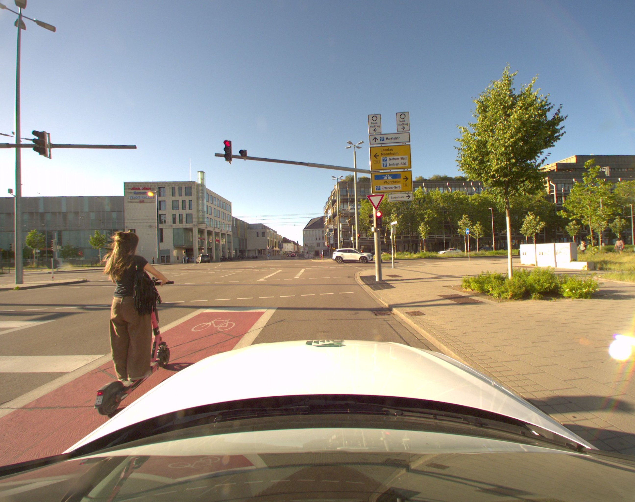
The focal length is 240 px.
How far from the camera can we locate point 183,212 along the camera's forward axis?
6146 centimetres

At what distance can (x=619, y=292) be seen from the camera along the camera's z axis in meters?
6.06

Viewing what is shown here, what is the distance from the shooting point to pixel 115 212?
6023 cm

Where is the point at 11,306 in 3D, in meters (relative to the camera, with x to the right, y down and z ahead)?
(-9.25, 1.65, 7.07)

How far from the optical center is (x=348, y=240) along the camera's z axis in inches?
2594

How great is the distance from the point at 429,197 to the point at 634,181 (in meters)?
53.8

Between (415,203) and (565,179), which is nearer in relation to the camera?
(415,203)

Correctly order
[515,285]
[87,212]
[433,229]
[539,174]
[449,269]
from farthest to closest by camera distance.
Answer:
[87,212] > [433,229] > [449,269] > [539,174] > [515,285]

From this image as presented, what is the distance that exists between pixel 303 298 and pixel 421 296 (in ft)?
11.9

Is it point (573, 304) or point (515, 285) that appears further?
point (515, 285)

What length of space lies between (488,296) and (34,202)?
9275 cm

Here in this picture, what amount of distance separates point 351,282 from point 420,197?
2065 inches

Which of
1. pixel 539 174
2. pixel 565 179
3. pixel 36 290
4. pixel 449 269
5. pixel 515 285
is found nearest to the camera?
pixel 515 285

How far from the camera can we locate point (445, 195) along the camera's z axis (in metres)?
56.6

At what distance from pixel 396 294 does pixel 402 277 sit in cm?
449

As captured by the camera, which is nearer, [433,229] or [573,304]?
[573,304]

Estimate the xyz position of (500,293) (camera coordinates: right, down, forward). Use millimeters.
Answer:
(4808, 1173, 6392)

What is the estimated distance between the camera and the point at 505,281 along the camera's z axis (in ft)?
20.5

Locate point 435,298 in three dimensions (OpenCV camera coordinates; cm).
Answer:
(324, 137, 678)

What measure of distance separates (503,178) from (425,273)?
273 inches

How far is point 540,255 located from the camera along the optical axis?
15.0m

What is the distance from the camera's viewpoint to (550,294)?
6.40 m

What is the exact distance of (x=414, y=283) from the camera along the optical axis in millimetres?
9570
